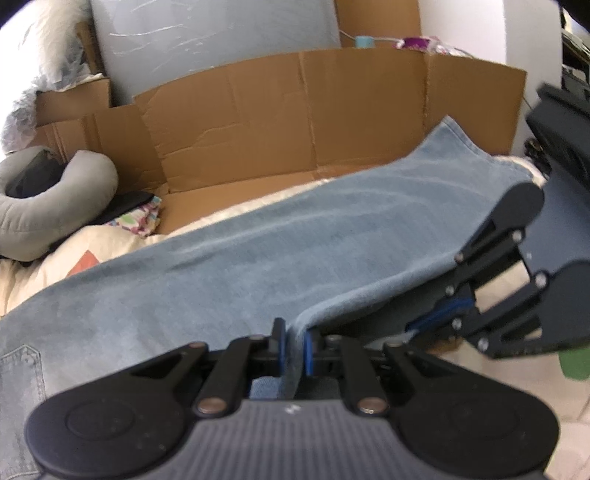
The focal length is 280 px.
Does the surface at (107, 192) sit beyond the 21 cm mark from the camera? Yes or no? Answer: yes
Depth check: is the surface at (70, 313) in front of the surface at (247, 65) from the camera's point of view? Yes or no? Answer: yes
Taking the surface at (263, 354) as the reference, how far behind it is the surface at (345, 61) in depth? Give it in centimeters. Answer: 26.7 cm
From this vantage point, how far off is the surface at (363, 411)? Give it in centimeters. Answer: 5.4 cm
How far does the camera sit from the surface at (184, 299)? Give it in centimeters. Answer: 24.8 cm
